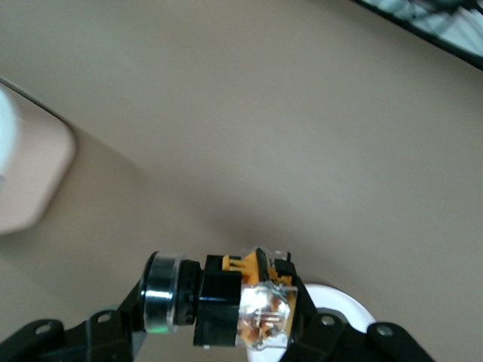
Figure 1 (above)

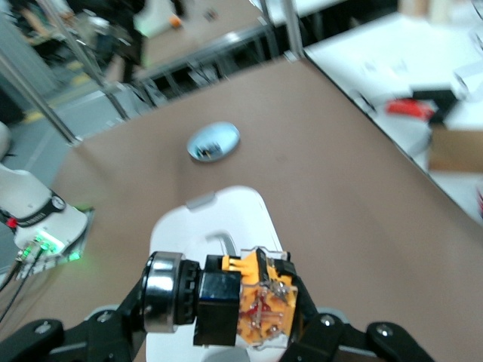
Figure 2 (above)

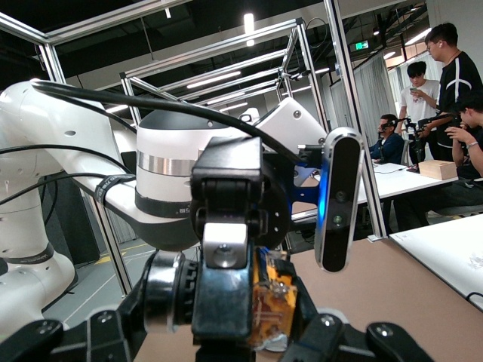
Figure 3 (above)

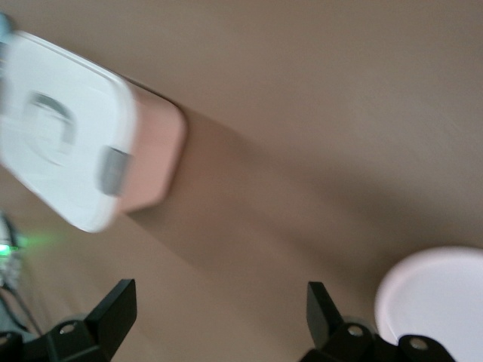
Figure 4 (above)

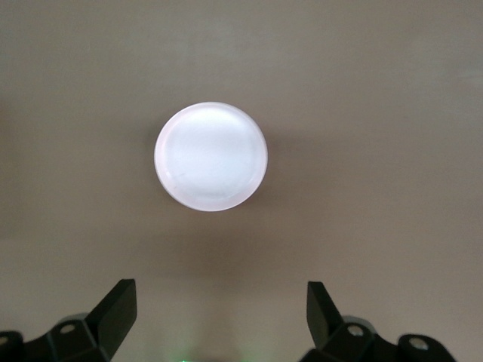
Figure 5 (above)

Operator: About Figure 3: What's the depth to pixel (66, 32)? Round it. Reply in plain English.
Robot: The camera's distance to pixel (66, 32) comes out to 112cm.
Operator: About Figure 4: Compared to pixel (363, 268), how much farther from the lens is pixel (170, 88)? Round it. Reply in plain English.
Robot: Pixel (170, 88) is more remote from the camera than pixel (363, 268) by 13cm.
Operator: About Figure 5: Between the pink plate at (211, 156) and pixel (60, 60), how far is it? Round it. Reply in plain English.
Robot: Going straight from pixel (60, 60) to the pink plate at (211, 156) covers 27cm.
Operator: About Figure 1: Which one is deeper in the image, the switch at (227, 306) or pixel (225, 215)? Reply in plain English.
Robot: Between pixel (225, 215) and the switch at (227, 306), the one lying at greater depth is pixel (225, 215).
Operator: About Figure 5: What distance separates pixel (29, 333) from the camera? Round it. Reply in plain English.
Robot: The distance from the camera to pixel (29, 333) is 58cm.
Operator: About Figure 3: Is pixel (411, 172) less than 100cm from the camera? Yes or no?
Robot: No.
